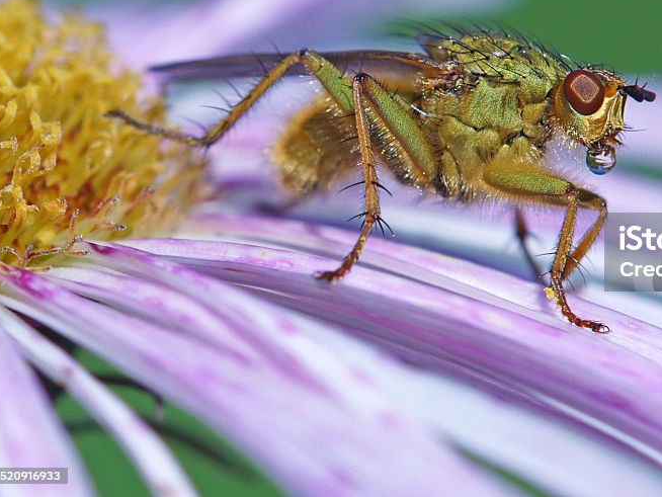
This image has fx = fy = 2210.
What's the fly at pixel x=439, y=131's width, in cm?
0.6 centimetres

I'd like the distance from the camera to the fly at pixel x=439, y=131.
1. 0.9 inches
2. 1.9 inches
2

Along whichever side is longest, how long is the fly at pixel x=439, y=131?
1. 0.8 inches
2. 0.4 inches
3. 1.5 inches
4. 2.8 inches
2

